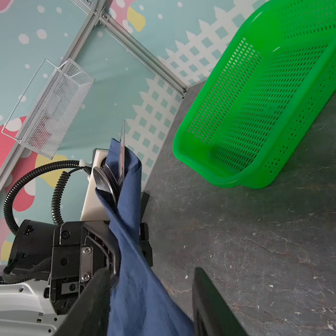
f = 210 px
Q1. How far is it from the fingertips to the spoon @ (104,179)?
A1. The gap is 10.8 cm.

